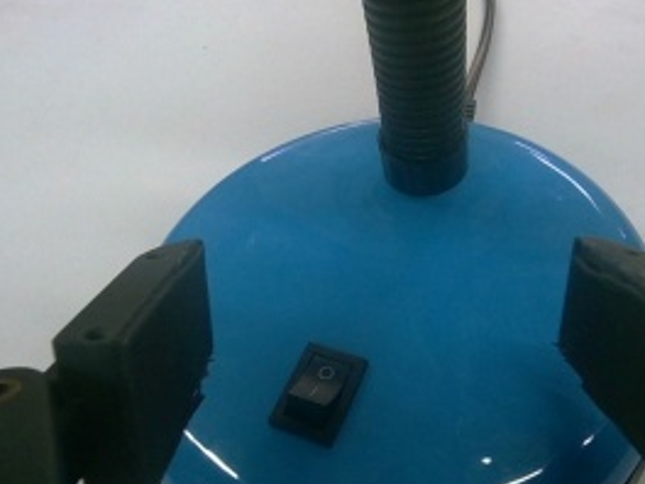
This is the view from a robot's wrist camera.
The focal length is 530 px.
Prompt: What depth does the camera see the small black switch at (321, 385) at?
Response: 12 cm

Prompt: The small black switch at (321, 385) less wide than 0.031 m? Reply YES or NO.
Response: YES

